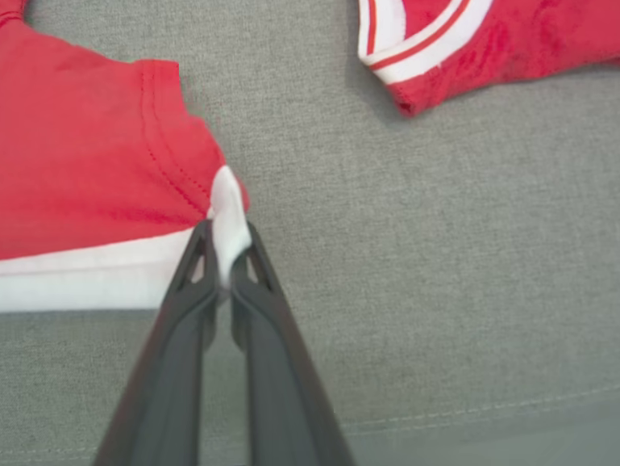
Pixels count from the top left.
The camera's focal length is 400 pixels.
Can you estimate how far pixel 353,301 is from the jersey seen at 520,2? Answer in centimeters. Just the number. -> 16
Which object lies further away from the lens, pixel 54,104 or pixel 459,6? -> pixel 459,6
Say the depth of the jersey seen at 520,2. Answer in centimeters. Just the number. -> 20
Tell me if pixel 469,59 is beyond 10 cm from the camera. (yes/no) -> Yes
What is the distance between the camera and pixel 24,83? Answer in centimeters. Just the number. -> 17
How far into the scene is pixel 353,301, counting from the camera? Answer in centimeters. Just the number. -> 19
